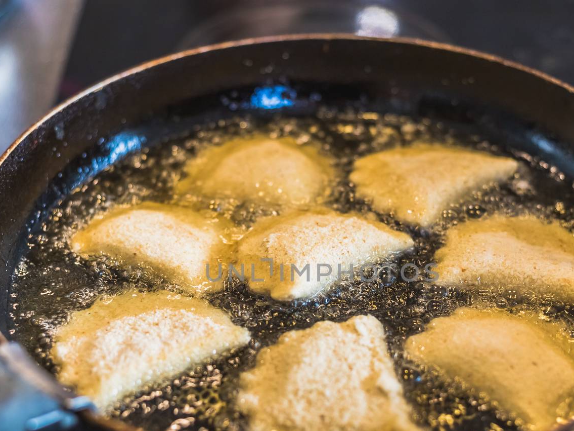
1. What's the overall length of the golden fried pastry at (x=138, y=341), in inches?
Approximately 3.1 in.
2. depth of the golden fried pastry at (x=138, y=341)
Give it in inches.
Looks like 17.2 in.
